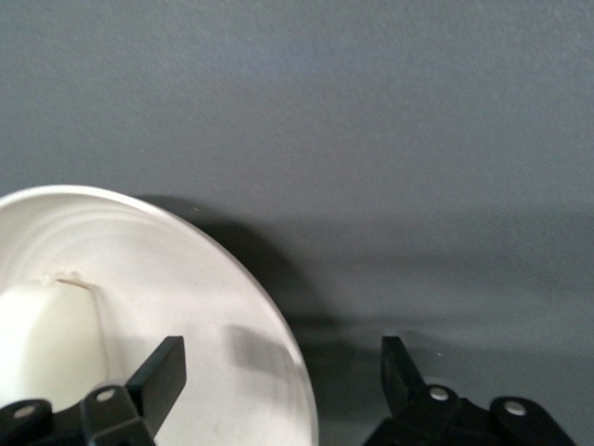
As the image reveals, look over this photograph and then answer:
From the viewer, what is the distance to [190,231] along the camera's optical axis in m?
0.133

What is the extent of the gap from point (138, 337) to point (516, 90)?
196mm

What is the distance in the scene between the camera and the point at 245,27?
0.449 feet

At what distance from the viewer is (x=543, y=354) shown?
0.144 meters

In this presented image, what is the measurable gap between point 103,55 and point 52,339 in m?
0.132

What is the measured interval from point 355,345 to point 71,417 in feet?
0.357

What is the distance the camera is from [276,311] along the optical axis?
138 millimetres

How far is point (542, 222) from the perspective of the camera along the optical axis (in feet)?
0.432

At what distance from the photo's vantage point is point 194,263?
0.155m

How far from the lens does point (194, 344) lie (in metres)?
0.174

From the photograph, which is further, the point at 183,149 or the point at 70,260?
the point at 70,260

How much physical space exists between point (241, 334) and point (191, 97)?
0.347ft

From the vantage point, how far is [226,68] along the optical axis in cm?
14.2

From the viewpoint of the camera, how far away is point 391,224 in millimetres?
144

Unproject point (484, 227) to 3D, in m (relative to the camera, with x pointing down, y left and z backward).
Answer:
(0.001, -0.071, -0.136)

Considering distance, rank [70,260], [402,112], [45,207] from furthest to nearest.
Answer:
[70,260] > [45,207] > [402,112]

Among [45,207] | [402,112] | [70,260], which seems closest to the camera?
[402,112]

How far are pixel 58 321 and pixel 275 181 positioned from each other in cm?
12.6

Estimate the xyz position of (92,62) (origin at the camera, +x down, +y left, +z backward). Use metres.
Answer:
(-0.070, 0.090, -0.154)

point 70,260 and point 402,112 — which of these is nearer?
point 402,112

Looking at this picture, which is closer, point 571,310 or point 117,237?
point 571,310

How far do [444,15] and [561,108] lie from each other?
2.00 inches

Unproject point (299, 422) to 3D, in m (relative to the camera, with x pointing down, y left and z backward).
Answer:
(0.088, 0.000, -0.158)
